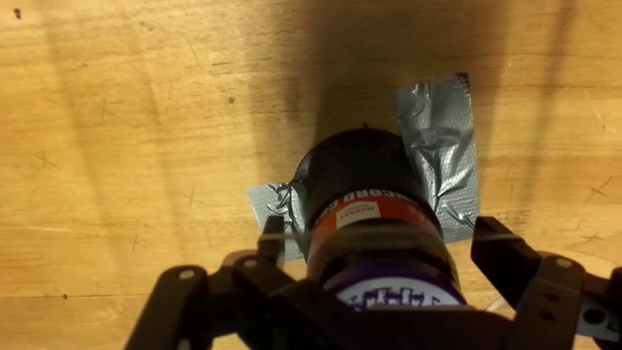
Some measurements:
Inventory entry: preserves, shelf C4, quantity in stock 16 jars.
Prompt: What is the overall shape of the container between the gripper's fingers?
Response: Roughly cylindrical

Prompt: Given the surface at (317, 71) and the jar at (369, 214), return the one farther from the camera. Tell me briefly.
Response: The surface at (317, 71) is further.

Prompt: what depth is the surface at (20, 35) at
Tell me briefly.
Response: Approximately 0.233 meters.

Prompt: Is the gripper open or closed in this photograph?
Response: It is open.

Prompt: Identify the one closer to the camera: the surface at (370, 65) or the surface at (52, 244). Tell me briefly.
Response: The surface at (370, 65) is closest.

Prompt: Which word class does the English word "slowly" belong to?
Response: The word "slowly" is an adverb.

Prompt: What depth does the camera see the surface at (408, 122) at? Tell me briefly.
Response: About 0.237 meters.

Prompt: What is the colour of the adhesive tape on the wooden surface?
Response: The adhesive tape is silver-grey.

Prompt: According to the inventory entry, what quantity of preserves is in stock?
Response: The quantity in stock is 16 jars.

